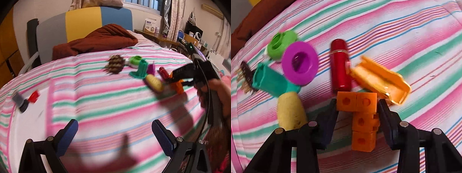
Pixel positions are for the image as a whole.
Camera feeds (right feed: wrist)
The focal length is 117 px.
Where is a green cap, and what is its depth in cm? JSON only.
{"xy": [279, 44], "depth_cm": 15.3}
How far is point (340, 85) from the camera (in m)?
0.13
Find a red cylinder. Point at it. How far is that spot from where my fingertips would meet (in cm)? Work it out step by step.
Where the fingertips would meet: at (358, 102), depth ≈ 12.9 cm
Red cylinder: at (340, 65), depth ≈ 13.7 cm
Ahead = object depth - fingertip depth = 13.7 - 12.9 = 0.8 cm
Right of the fingertips ≈ -2.2 cm
Down from the fingertips ≈ -4.3 cm
Total distance = sqrt(ahead^2 + right^2 + down^2) = sqrt(0.8^2 + (-2.2)^2 + (-4.3)^2) = 4.9 cm
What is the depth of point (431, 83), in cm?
12.5
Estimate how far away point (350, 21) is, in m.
0.19
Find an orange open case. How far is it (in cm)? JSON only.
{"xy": [381, 80], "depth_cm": 12.7}
